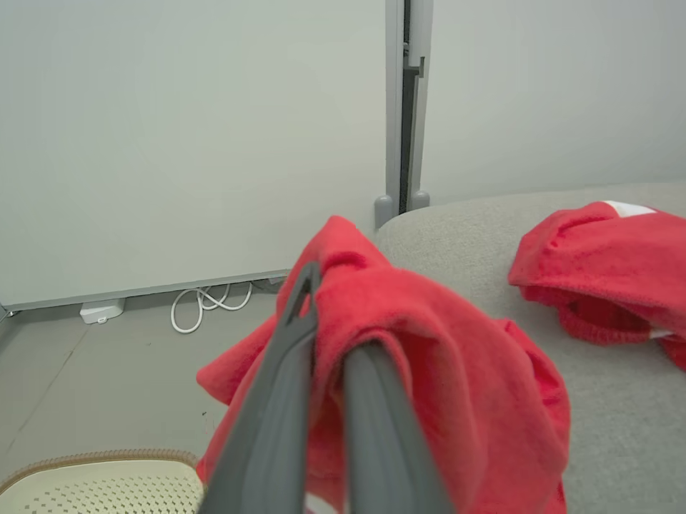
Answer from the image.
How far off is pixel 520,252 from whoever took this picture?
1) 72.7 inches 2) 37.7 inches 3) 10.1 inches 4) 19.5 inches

3

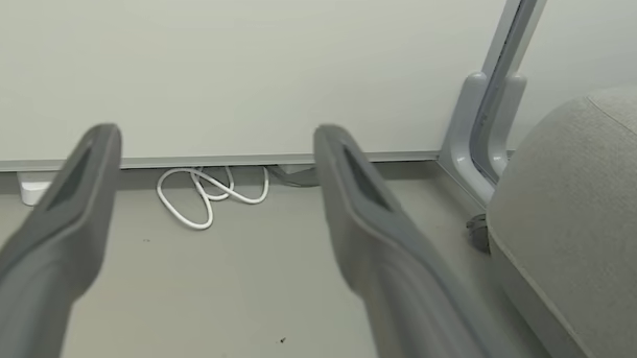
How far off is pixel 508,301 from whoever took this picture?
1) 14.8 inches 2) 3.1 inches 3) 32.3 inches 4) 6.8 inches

3

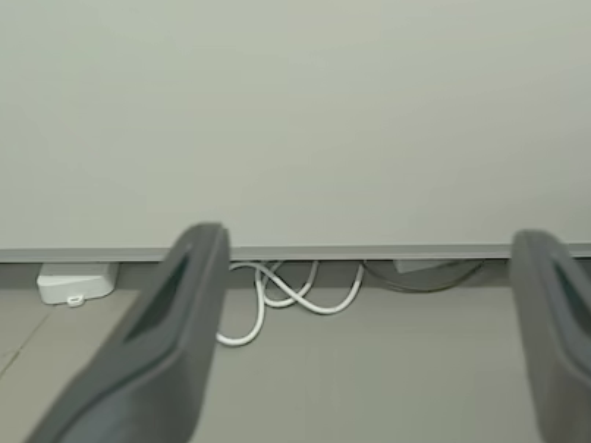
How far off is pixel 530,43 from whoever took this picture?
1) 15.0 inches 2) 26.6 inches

2

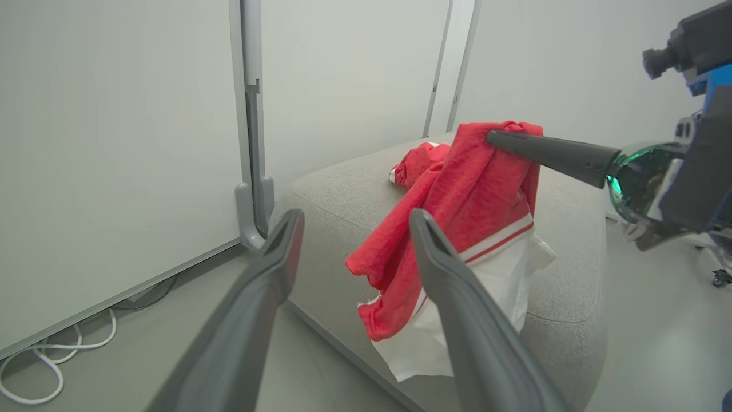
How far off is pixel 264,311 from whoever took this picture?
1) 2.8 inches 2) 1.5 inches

1

